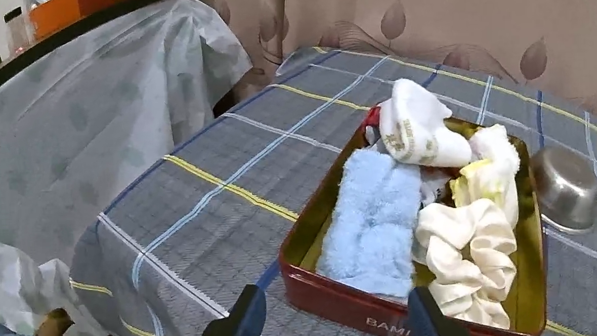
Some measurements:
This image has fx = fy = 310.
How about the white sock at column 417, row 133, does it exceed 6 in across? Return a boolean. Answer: False
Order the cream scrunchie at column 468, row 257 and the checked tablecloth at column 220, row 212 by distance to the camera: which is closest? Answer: The cream scrunchie
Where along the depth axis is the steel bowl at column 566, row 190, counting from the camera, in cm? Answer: 26.5 cm
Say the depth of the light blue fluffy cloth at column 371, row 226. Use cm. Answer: 21.2 cm
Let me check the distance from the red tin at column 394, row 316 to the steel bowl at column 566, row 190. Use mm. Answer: 244 mm
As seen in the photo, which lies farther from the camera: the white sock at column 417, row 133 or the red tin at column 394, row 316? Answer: The white sock
